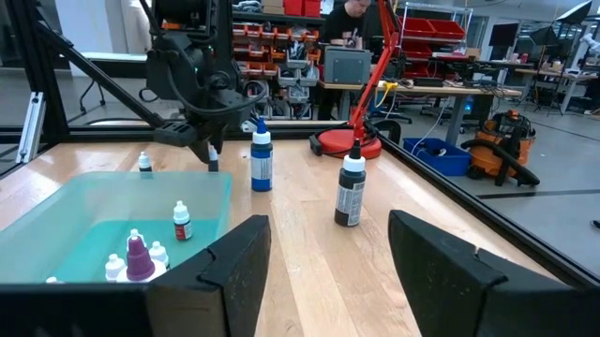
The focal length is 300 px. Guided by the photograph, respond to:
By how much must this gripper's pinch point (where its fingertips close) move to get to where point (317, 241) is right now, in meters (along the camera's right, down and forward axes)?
(0.008, 0.068, 0.260)

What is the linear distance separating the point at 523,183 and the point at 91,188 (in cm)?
294.3

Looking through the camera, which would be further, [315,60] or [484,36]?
[484,36]

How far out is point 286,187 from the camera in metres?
0.50

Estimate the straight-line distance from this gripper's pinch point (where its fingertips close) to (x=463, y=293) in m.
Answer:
0.05

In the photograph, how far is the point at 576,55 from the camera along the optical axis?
4097 mm

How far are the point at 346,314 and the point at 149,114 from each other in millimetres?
578

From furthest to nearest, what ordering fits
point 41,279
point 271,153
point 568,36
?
point 568,36 → point 271,153 → point 41,279

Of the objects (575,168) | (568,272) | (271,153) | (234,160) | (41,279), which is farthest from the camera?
(575,168)

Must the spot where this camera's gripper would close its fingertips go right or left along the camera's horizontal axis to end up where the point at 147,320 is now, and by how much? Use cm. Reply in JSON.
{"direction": "left", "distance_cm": 2.9}

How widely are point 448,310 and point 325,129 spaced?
0.72m

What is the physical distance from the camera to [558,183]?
2.52 metres

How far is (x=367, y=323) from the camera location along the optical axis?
26.6cm

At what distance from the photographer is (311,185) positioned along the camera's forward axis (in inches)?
20.06

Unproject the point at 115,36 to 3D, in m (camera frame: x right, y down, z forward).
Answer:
(-2.318, -1.669, 3.752)

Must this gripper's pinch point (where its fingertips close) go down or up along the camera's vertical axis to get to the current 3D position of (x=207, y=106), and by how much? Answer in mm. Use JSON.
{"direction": "up", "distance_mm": 112}

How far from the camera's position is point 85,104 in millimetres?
3613

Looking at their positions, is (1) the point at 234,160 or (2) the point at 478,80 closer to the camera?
(1) the point at 234,160

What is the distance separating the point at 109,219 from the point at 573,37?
5.62 m

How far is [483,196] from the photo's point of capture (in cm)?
223.1

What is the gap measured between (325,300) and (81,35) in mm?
4622

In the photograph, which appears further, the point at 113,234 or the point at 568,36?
the point at 568,36

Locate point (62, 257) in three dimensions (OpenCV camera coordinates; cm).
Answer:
(-25.3, 9.2, 31.8)

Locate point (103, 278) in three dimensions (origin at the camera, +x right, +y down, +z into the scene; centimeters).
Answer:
(-19.4, 10.5, 29.4)

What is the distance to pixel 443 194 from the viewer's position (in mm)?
505

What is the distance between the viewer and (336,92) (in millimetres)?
2275

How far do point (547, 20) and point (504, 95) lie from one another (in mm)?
2801
